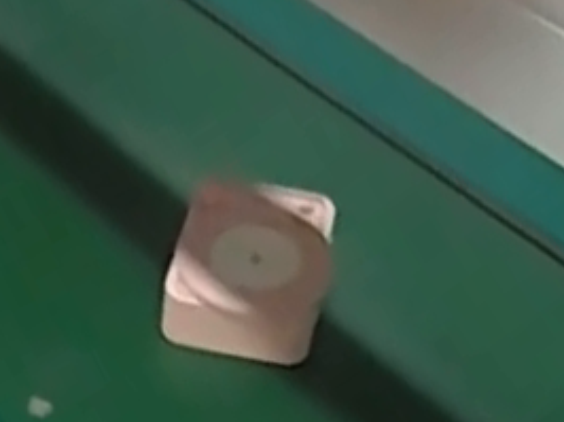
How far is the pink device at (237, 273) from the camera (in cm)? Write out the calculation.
Endpoints: (253, 184), (253, 361)
Physical span ≈ 11.7 cm
Span in the image = 361 - 184 = 177 px
Focal length ≈ 1350 px
Distance from the camera = focal length × physical span / span in the image = 1350 × 11.7 / 177 = 89.2 cm
